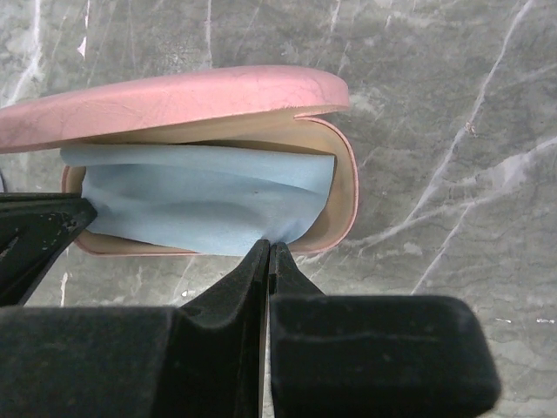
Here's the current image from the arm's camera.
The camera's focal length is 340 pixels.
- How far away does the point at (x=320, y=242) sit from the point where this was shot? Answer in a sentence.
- In this image, the depth of the point at (x=320, y=242) is roughly 16.5cm.
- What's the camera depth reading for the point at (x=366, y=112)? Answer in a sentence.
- The range from the camera to the point at (x=366, y=112) is 16.3cm.
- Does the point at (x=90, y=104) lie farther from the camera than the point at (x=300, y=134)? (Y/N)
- N
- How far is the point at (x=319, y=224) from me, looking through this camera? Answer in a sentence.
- The estimated depth of the point at (x=319, y=224) from the camera is 16.2cm.
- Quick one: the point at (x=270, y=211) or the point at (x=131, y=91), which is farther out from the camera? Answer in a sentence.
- From the camera's viewpoint, the farther of the point at (x=131, y=91) and the point at (x=270, y=211) is the point at (x=270, y=211).
